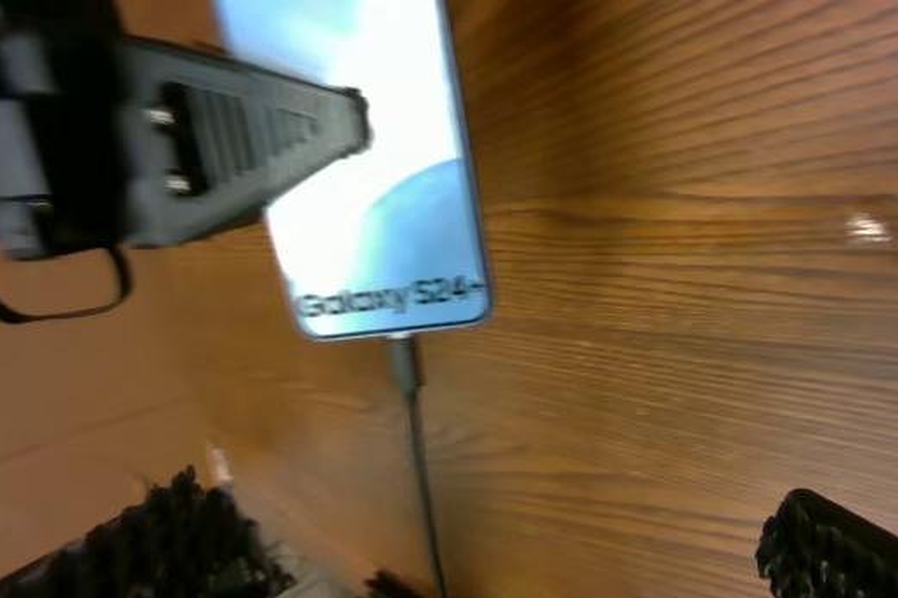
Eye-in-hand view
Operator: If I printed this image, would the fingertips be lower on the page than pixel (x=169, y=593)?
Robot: No.
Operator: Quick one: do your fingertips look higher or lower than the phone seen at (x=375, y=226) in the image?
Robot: In the image, the fingertips appear lower than the phone seen at (x=375, y=226).
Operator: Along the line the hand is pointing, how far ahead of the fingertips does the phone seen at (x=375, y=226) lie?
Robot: 11.3 centimetres forward.
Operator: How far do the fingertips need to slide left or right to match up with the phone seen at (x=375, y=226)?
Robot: Around 4.5 centimetres left.
